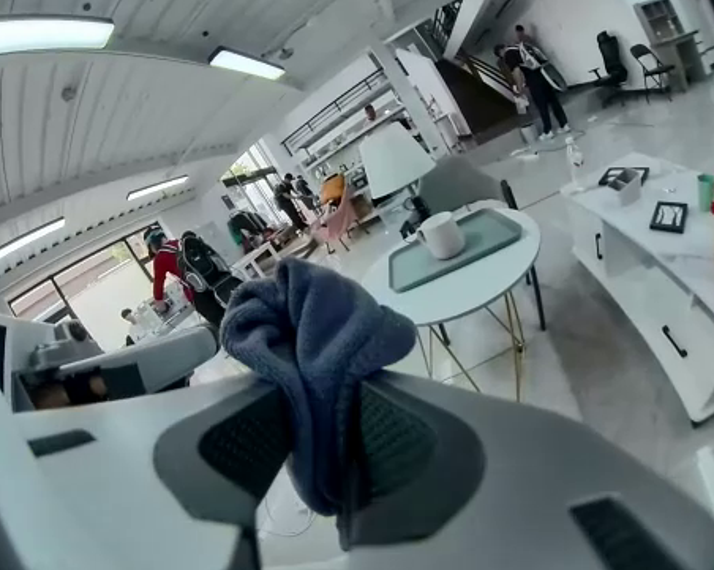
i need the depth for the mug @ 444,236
52.6 cm

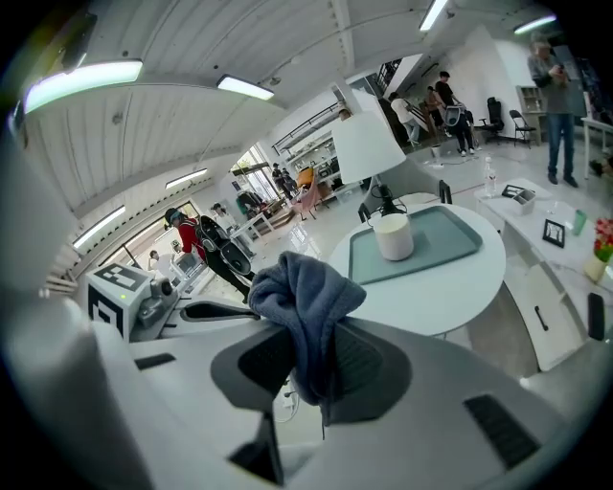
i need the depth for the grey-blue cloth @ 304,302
9.3 cm

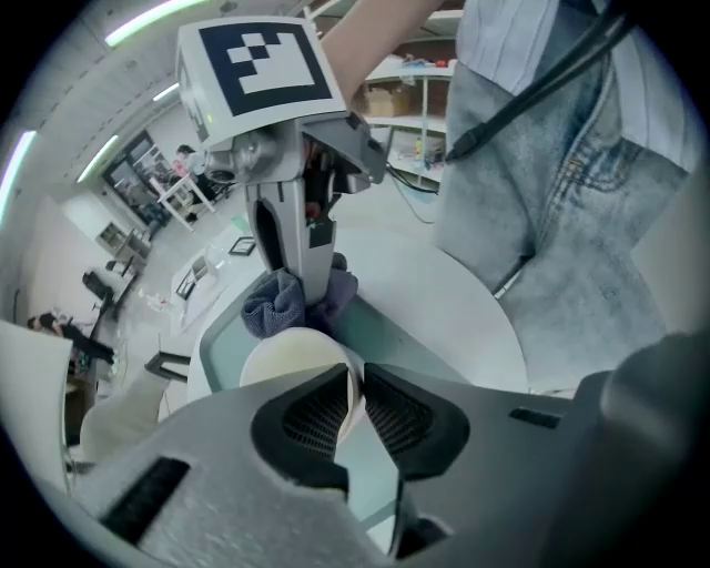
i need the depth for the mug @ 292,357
12.1 cm

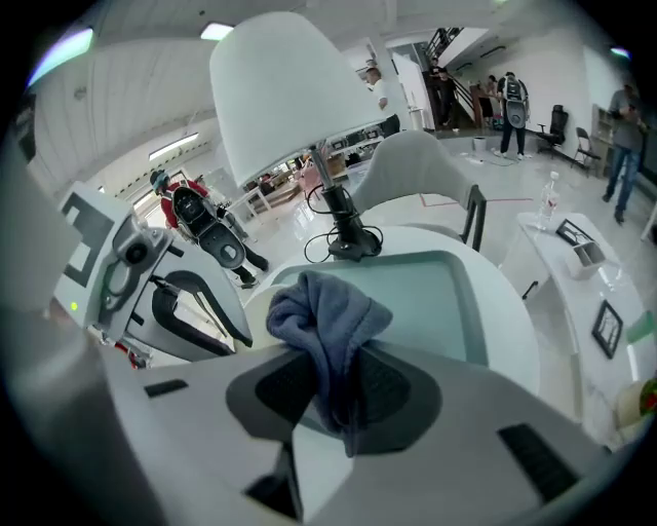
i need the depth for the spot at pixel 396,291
20.2 cm

